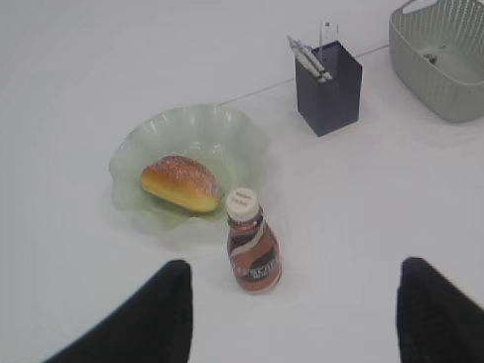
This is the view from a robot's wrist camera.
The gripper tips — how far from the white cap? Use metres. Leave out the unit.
0.355
